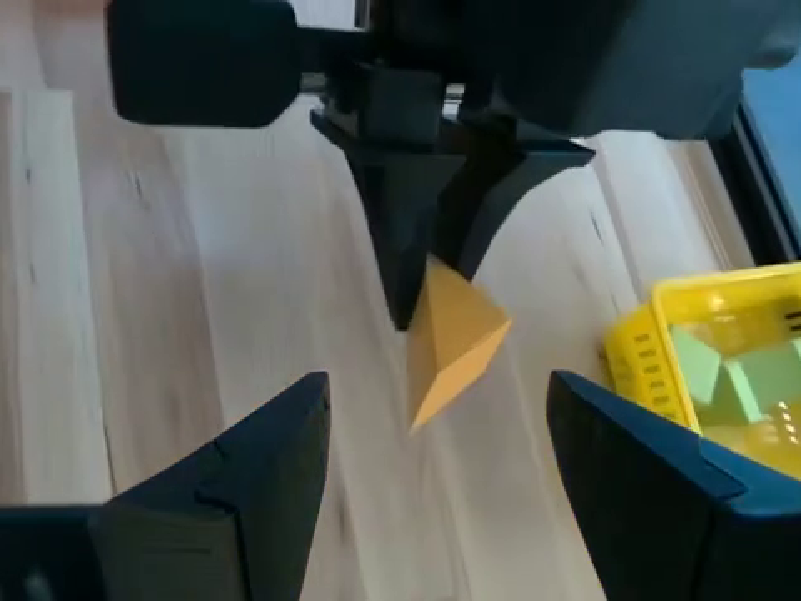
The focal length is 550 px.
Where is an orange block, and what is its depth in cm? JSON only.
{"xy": [459, 324], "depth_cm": 18.4}
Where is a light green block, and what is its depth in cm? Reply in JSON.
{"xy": [696, 358], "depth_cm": 26.2}
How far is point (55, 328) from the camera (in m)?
0.22
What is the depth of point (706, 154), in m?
0.35
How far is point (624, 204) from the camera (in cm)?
31.9
